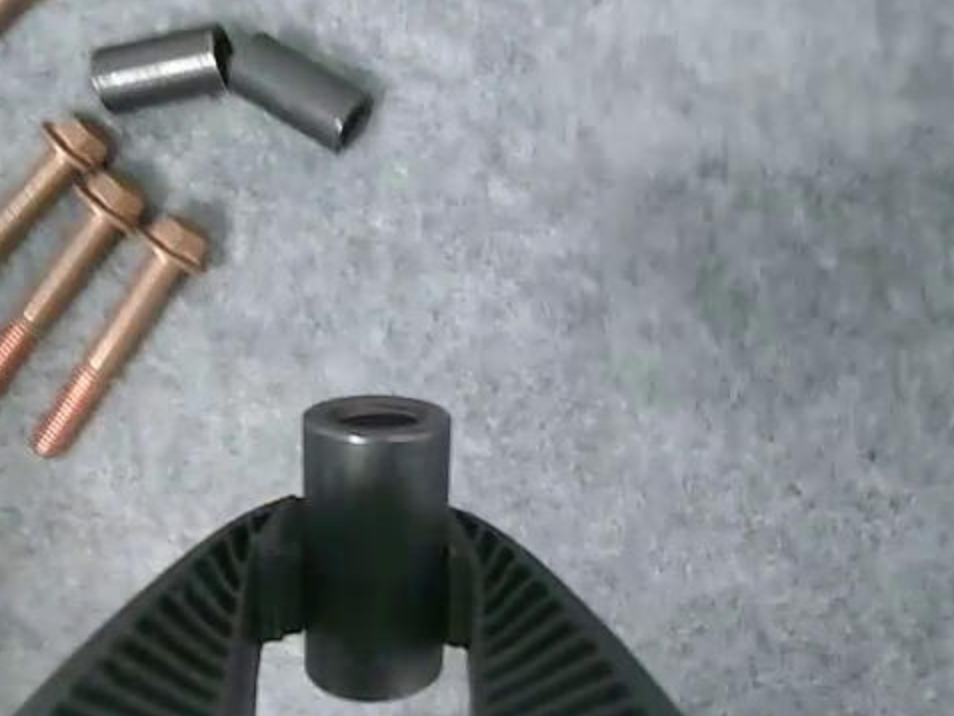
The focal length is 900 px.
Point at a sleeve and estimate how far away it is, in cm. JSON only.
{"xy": [373, 505], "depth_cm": 11.4}
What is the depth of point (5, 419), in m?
0.25
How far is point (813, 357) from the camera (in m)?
0.22
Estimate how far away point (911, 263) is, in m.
0.22
